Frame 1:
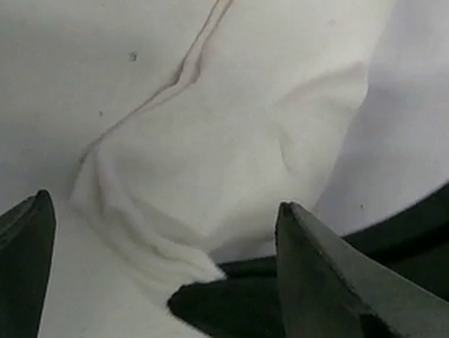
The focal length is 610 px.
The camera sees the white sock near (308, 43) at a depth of 273 millimetres.
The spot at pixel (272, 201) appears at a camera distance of 287 millimetres.
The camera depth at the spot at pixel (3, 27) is 178 millimetres.
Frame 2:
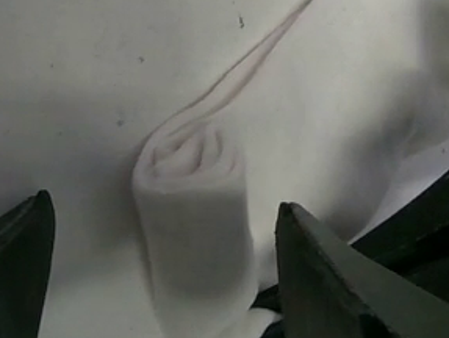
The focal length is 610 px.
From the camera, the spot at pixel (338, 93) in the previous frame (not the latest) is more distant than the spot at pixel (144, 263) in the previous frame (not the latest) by 56 millimetres.
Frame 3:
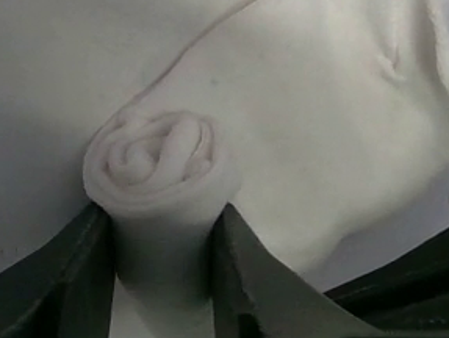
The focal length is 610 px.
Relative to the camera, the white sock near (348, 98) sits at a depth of 185 millimetres.
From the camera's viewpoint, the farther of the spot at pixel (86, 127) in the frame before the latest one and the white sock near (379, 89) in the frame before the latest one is the white sock near (379, 89) in the frame before the latest one.
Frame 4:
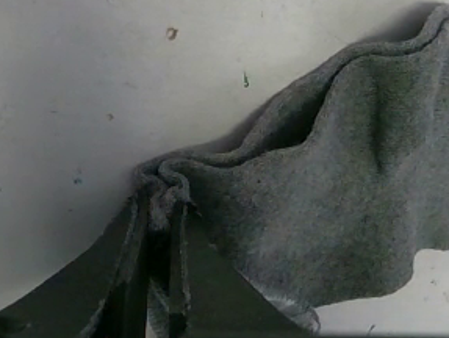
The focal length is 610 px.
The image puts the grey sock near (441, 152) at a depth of 202 millimetres.
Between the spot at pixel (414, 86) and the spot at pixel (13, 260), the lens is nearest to the spot at pixel (13, 260).
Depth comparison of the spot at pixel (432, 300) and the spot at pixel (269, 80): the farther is the spot at pixel (432, 300).
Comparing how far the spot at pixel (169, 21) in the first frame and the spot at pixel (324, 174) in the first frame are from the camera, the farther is the spot at pixel (324, 174) in the first frame.
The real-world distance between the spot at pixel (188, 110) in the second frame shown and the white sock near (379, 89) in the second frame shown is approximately 87 millimetres.
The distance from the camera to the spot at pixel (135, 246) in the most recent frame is 110 millimetres.
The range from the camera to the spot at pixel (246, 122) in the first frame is 260 millimetres.
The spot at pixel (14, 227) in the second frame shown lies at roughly 117 millimetres from the camera.
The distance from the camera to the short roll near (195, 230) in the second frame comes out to 171 millimetres.
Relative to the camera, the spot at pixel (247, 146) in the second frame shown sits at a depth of 192 millimetres.
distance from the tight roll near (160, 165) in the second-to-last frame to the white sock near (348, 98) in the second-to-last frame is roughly 72 millimetres
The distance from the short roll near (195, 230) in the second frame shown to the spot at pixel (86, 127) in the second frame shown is 42 millimetres.
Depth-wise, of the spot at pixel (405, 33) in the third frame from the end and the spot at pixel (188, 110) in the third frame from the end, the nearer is the spot at pixel (188, 110) in the third frame from the end.
